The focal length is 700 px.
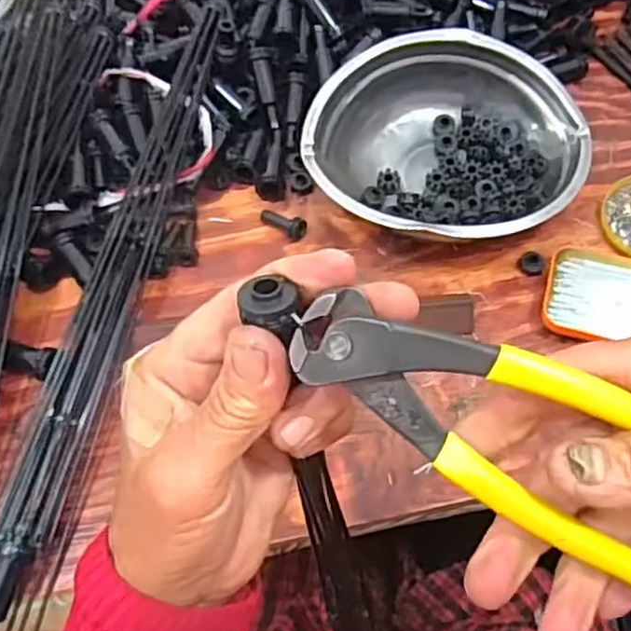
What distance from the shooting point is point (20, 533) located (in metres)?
0.450

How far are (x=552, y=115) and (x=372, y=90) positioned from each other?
0.492 ft

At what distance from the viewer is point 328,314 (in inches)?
8.53

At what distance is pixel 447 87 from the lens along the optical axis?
0.595m

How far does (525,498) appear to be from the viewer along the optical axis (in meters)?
0.220

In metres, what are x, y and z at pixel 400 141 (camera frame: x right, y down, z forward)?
(0.076, -0.152, 0.604)

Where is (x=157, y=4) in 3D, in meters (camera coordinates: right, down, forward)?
(-0.140, -0.283, 0.658)

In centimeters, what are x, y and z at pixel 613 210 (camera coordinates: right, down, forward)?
(25.2, -8.9, 56.3)

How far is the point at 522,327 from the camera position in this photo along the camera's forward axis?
20.49 inches

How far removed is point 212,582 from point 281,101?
0.460 metres

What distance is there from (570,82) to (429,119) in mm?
153

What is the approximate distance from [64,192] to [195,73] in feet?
0.474

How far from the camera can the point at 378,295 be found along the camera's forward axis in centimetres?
22.1

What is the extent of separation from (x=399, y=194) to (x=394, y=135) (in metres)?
0.063

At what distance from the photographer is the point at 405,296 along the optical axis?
22.2 cm

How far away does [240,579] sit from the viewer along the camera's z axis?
10.51 inches

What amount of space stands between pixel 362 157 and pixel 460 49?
0.120 metres

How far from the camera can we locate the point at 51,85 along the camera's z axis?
58.9 cm
